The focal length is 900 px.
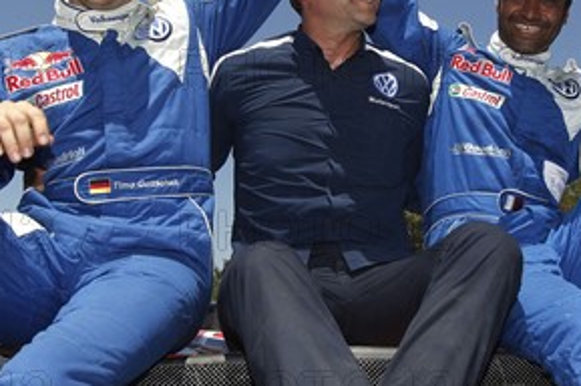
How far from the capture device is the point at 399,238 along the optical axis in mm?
2847

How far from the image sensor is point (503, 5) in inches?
137

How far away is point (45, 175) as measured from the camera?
2.85m

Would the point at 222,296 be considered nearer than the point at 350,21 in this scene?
Yes

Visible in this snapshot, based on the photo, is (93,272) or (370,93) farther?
(370,93)

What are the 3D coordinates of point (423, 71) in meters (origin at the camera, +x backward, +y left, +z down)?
(-3.37, -0.50, -0.46)

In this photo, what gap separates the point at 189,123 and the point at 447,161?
34.5 inches

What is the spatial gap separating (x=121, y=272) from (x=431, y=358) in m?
0.87

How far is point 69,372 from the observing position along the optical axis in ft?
6.42

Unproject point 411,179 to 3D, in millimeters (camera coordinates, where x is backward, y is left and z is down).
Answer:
(-3152, -425, -46)

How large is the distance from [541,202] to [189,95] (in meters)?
1.24

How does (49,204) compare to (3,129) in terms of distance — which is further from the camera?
(49,204)

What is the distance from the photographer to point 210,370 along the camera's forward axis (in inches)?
84.8

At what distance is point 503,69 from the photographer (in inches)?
130

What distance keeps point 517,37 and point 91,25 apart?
1.58 metres

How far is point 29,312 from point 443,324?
1135 millimetres

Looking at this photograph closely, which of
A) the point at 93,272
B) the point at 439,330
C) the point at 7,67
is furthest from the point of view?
the point at 7,67

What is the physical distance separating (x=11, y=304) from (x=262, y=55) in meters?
1.17

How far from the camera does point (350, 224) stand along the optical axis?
2752 millimetres

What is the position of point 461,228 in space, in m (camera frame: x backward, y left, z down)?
(-2.31, -0.44, 0.09)

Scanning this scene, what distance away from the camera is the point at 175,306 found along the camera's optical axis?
2.33 m

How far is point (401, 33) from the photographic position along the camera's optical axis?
11.3 feet

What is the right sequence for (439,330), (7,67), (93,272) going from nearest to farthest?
(439,330) → (93,272) → (7,67)
